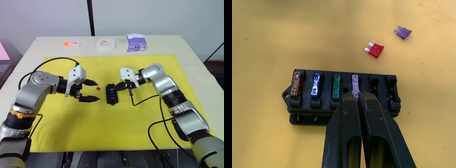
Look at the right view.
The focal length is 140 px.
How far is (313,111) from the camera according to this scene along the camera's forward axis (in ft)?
0.35

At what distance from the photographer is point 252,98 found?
0.394ft

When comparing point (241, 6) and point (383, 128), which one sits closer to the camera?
point (383, 128)

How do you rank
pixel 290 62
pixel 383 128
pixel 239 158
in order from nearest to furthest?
pixel 383 128, pixel 239 158, pixel 290 62

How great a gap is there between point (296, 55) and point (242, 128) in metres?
0.08

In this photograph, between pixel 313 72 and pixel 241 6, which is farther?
pixel 241 6

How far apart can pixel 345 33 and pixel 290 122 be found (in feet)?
0.37

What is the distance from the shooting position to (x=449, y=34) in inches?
7.10

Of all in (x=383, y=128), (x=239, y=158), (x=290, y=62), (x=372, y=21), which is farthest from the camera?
(x=372, y=21)

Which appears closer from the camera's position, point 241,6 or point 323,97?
point 323,97

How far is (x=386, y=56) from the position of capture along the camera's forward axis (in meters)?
0.15

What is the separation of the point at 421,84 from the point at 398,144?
10.7cm

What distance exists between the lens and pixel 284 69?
13.5 centimetres

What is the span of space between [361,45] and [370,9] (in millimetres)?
62

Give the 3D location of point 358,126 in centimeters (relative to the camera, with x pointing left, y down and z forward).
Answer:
(-0.7, 2.0, 6.1)

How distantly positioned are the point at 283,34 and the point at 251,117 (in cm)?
9.0

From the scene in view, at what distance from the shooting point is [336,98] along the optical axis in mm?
108

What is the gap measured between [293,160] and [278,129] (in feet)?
0.09

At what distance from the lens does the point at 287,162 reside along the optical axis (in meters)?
0.10

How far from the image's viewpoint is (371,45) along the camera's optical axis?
158 mm

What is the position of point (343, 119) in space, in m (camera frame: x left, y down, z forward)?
(0.000, 0.017, 0.065)

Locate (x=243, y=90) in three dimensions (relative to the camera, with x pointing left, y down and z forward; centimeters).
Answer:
(9.0, 0.8, 12.2)

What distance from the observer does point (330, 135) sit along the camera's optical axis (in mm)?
61
